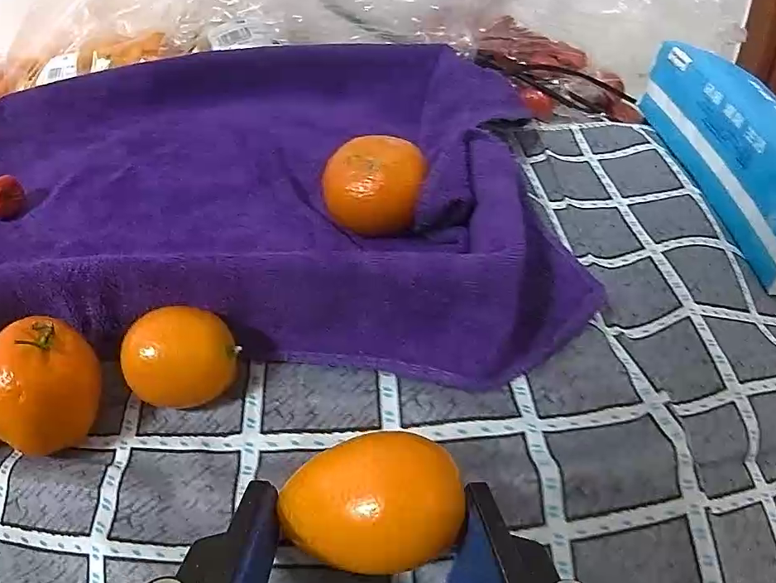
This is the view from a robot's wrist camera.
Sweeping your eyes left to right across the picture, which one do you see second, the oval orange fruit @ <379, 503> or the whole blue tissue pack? the whole blue tissue pack
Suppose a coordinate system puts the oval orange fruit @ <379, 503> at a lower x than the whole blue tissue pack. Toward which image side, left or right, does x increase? right
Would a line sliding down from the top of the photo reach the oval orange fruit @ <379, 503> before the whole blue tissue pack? no
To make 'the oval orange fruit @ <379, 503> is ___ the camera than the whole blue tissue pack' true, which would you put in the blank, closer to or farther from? closer to
